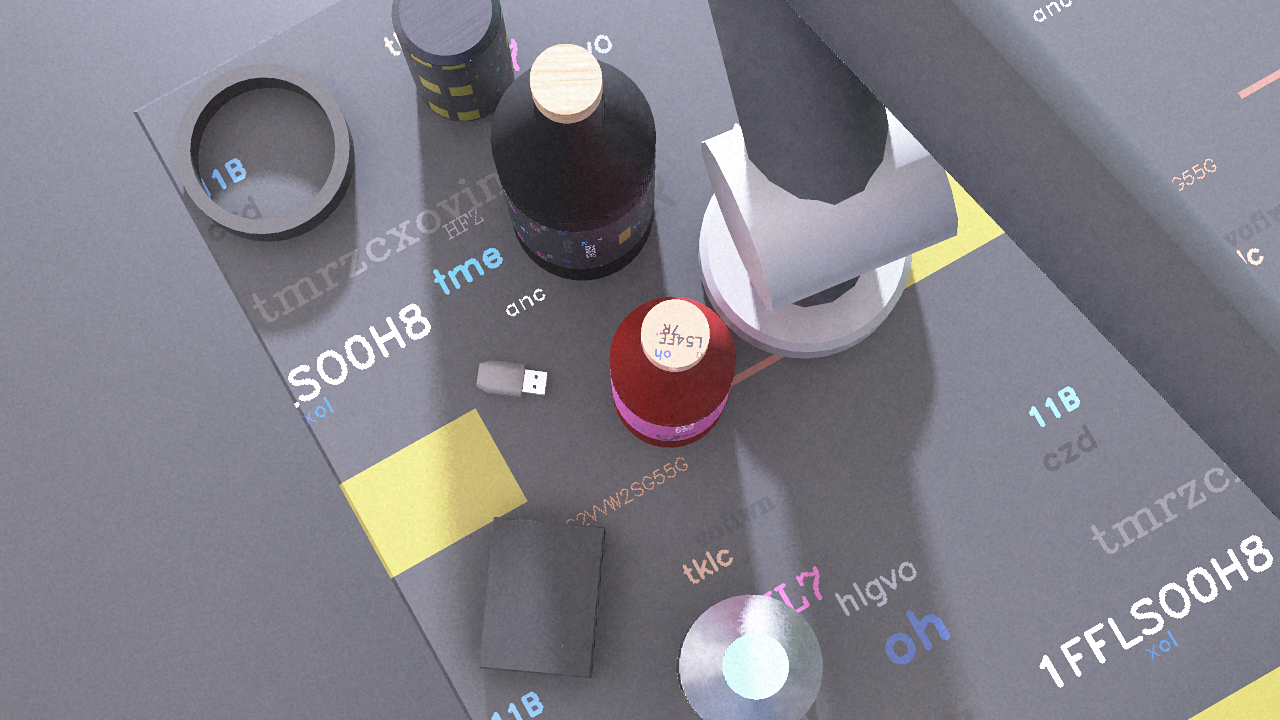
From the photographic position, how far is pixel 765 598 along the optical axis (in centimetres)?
120.9

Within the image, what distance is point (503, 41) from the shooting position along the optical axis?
4.142 ft

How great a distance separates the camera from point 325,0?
7.055 ft

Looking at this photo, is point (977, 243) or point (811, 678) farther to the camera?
point (977, 243)

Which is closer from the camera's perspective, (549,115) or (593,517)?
(549,115)

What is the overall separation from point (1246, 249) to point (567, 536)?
0.39m

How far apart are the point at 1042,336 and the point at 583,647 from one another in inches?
11.56

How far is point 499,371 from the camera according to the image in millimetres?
1330

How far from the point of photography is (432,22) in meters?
1.22

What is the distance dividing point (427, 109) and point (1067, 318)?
0.36 metres

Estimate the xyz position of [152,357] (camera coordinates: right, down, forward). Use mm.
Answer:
(-406, -2, 2113)

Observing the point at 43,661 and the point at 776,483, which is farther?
the point at 43,661

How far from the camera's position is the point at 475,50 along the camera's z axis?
4.016 feet

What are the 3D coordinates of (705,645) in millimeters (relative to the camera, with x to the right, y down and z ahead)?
(31, 134, 1193)

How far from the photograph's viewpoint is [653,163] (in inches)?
46.51

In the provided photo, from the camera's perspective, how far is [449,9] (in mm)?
1225

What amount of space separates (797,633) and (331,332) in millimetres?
313

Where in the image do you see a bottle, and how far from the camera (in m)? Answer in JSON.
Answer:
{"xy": [671, 371], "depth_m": 1.122}
